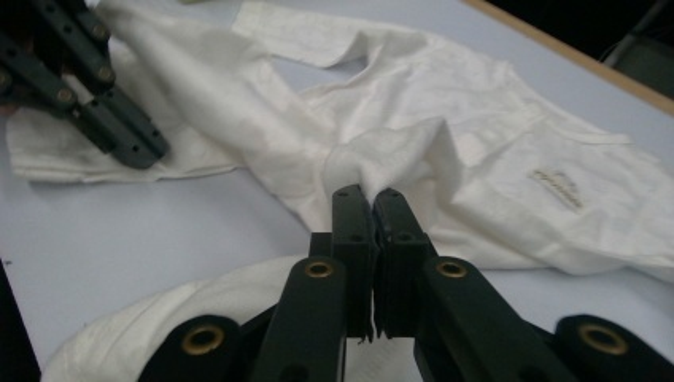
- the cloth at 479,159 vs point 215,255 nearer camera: point 215,255
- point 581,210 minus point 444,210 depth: 3.3 centimetres
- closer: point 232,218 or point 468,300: point 468,300
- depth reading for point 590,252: 19.2 centimetres
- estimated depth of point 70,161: 18.8 centimetres
